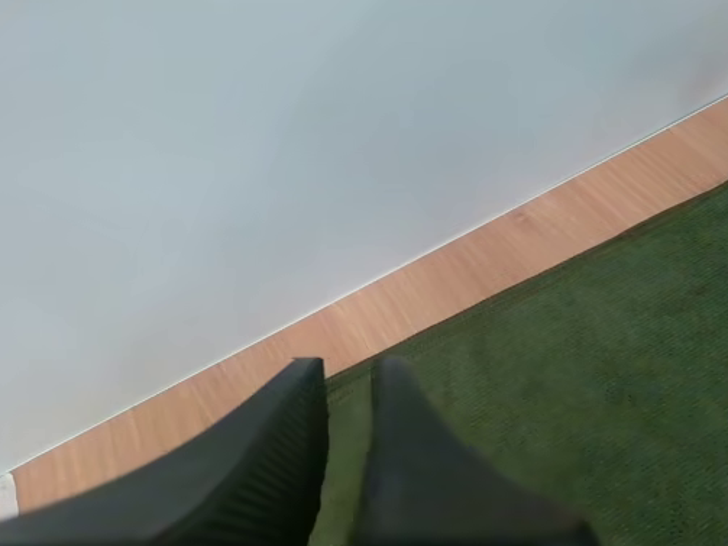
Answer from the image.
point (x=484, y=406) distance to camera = 29.1 centimeters
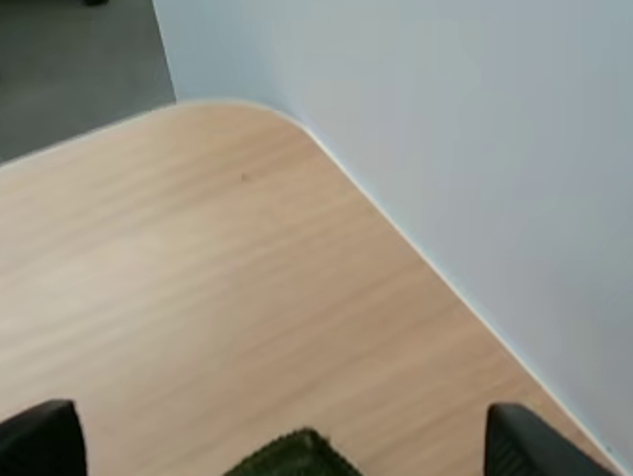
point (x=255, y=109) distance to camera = 30.5 centimeters
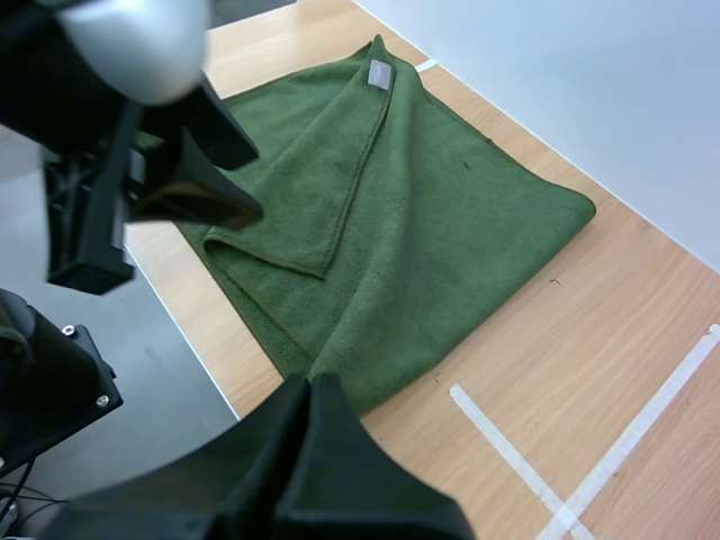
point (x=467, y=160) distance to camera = 48.2 centimeters
